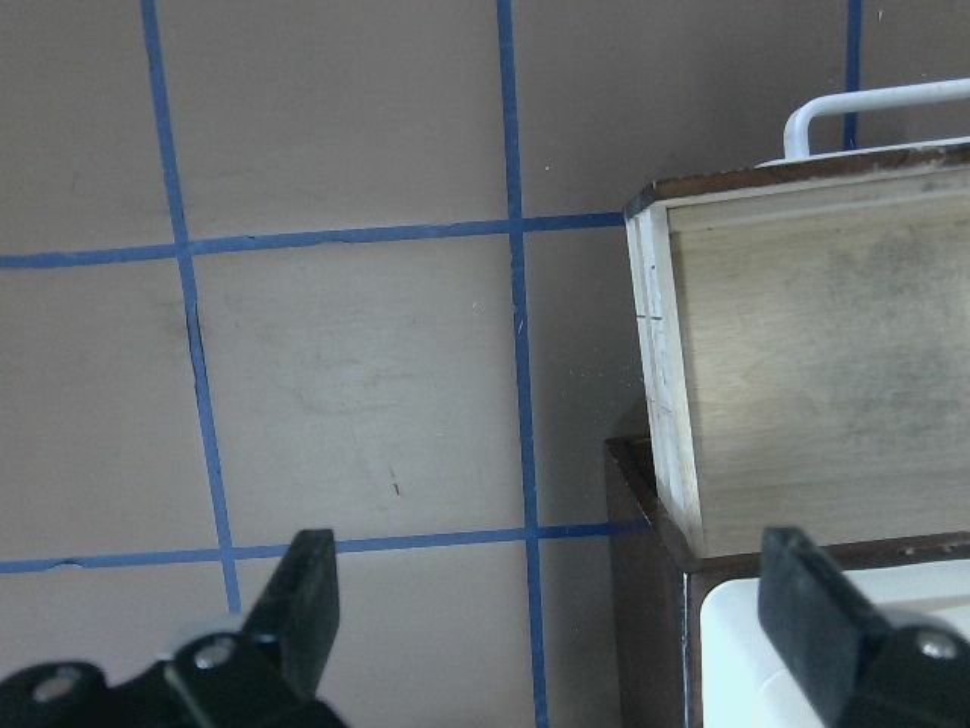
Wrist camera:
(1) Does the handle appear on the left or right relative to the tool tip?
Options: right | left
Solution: right
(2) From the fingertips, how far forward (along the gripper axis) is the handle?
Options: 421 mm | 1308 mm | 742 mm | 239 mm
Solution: 239 mm
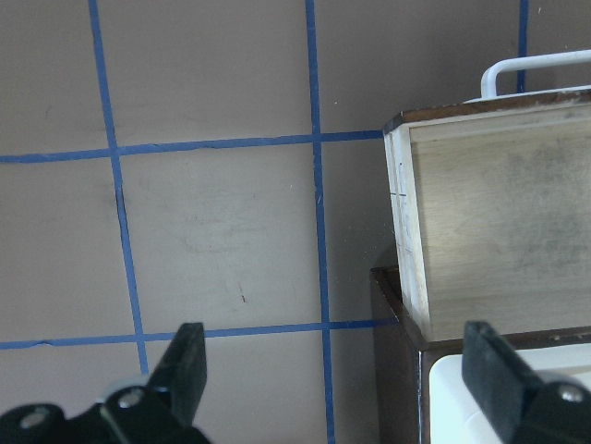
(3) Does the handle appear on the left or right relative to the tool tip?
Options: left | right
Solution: right
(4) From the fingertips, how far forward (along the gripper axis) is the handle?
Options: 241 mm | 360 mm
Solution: 241 mm
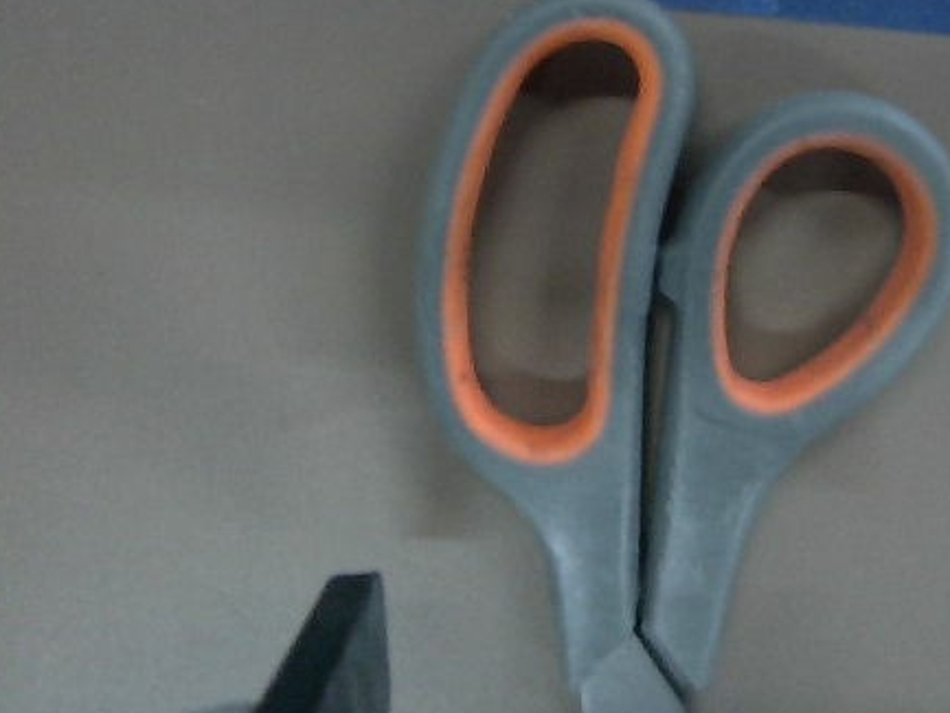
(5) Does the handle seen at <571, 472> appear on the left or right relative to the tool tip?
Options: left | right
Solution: left
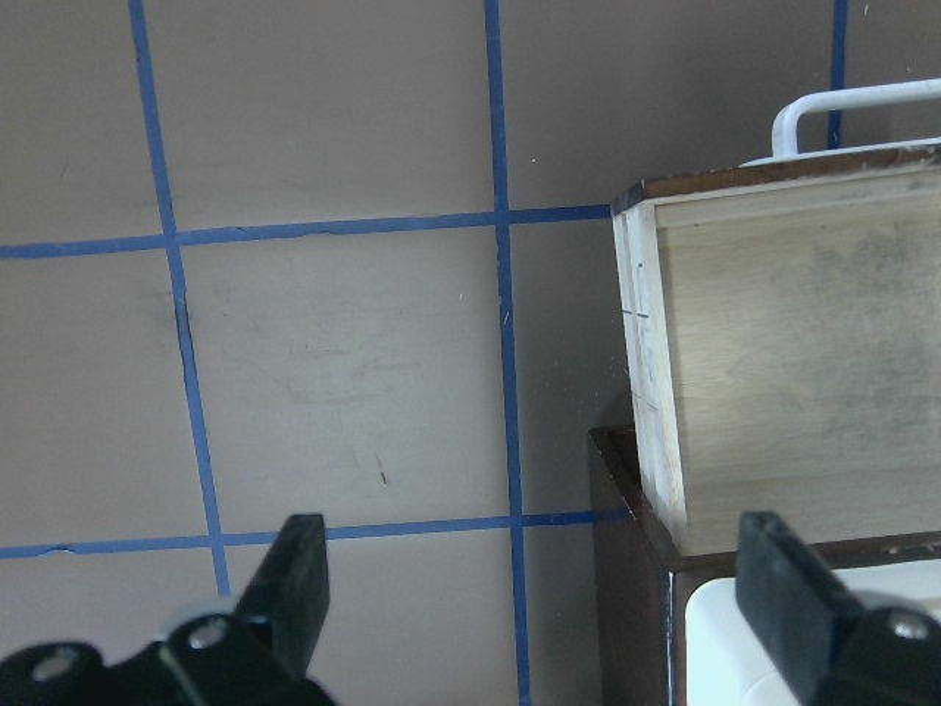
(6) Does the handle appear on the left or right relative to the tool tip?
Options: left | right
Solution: right
